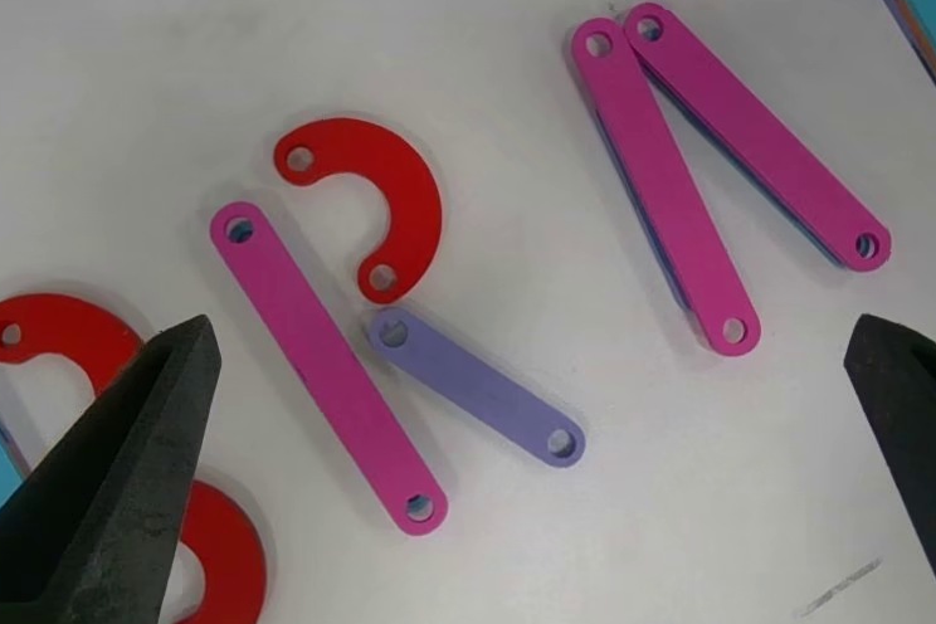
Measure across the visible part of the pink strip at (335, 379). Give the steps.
Physical span ≈ 13.1 cm
Edge pixels: (224, 207), (432, 529)
Span in pixels = √((432 - 224)² + (529 - 207)²) = 383 px
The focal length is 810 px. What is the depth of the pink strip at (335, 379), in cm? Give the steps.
Distance from the camera = focal length · physical span / span in pixels = 810 · 13.1 / 383 = 27.7 cm
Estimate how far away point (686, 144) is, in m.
0.30
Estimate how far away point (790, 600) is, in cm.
30.3
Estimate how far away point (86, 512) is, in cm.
8.4
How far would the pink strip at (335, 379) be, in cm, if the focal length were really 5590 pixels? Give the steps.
Distance from the camera = focal length · physical span / span in pixels = 5590 · 13.1 / 383 = 191.2 cm
